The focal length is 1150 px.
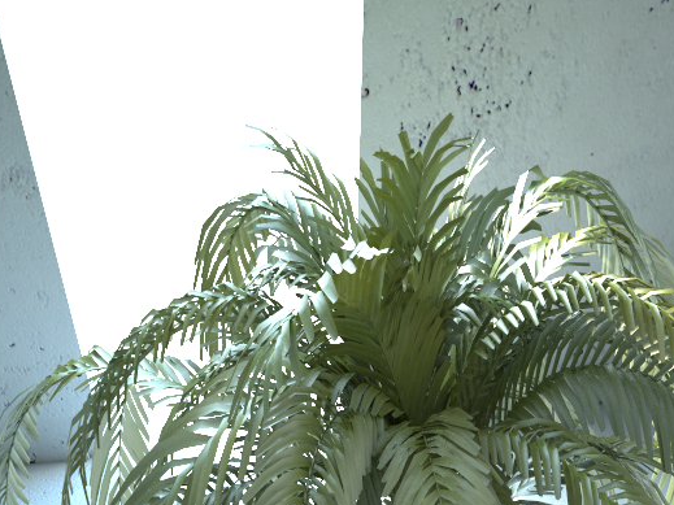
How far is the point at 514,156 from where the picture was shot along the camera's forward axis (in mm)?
2488

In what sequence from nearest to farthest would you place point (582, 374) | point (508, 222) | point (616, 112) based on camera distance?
1. point (582, 374)
2. point (508, 222)
3. point (616, 112)

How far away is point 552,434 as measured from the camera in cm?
134

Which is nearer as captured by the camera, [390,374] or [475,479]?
[475,479]

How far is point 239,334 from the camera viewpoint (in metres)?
1.64

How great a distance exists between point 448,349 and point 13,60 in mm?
1136

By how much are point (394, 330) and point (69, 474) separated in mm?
435

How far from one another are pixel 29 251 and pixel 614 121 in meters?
1.28

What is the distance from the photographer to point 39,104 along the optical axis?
2.51m

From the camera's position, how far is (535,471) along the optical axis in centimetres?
127

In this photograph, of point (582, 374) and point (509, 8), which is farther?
point (509, 8)

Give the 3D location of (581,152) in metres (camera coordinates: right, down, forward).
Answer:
(0.52, -0.21, 2.51)

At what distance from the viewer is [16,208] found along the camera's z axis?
240 centimetres

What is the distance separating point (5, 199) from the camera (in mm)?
2379

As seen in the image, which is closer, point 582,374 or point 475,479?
point 475,479

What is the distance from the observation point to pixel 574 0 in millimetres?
2229

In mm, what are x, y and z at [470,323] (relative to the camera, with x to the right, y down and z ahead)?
(182, 98, 1564)

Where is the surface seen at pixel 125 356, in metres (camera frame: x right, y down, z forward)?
(-0.25, 0.12, 1.37)

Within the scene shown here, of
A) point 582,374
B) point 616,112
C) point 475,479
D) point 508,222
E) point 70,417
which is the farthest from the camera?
point 70,417

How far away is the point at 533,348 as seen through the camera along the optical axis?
144 cm

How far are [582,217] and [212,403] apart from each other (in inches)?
60.0

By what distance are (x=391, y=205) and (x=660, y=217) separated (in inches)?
57.8

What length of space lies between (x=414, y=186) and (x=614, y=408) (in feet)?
1.15
